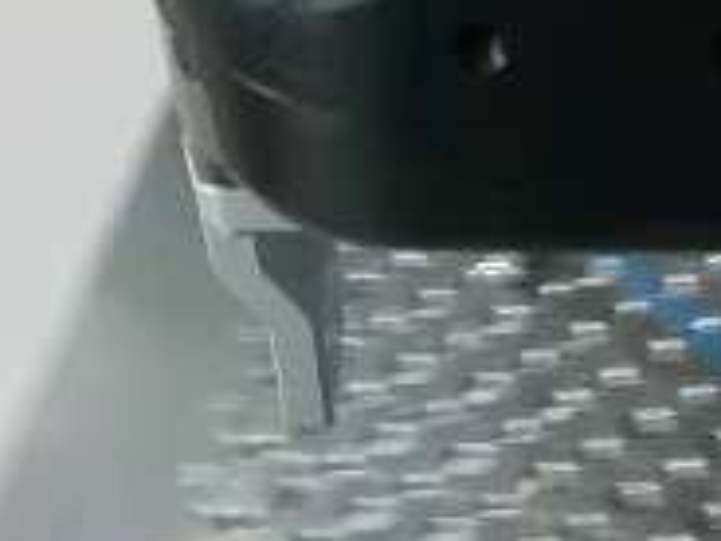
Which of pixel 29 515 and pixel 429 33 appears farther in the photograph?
pixel 29 515

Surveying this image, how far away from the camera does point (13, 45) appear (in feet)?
1.232

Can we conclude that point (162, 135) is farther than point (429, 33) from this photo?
Yes

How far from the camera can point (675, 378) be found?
0.293 meters

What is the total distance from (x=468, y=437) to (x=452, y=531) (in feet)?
0.080

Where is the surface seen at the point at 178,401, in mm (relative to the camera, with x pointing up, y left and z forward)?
(-34, 47, 308)

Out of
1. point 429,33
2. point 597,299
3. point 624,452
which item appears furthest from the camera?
point 597,299

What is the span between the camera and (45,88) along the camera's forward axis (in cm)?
36.6

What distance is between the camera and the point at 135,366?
0.315 metres

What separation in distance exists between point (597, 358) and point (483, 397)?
0.031 metres

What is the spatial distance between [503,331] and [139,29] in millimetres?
152

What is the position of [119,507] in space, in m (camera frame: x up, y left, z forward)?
(-0.059, 0.059, 0.296)

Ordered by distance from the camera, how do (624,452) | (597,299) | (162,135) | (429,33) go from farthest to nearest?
(162,135)
(597,299)
(624,452)
(429,33)

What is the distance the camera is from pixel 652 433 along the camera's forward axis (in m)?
0.287

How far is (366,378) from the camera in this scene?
0.305 m

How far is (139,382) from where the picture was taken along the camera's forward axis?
313mm

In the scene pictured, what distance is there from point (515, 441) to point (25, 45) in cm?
19.6

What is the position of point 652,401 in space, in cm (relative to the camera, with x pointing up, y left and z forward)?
(-3.3, -7.3, 29.1)

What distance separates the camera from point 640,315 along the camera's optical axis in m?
0.303

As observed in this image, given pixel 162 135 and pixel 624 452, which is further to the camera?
pixel 162 135

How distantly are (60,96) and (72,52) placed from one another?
16mm

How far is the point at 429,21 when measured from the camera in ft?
0.243

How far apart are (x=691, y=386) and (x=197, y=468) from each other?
125mm
